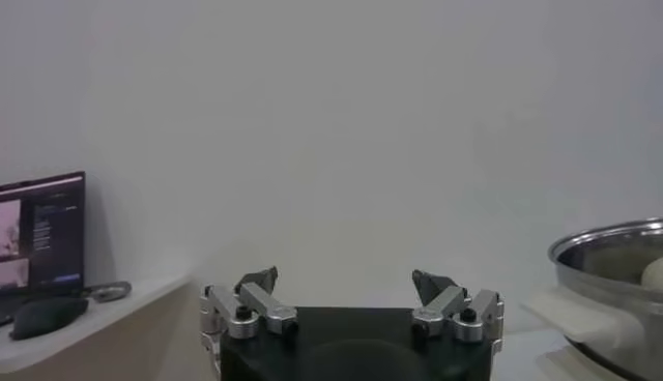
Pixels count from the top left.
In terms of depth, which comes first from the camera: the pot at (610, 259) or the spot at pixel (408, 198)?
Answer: The pot at (610, 259) is nearer the lens.
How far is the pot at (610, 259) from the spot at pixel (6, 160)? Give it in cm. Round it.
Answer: 111cm or so.
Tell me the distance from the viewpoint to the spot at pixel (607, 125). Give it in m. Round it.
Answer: The camera is 0.59m from the spot at pixel (607, 125).
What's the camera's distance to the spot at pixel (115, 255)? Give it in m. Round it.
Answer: The depth is 0.73m.
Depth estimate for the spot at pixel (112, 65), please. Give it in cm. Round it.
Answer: Looks like 72cm.
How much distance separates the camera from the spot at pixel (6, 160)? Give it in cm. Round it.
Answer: 75cm, roughly.
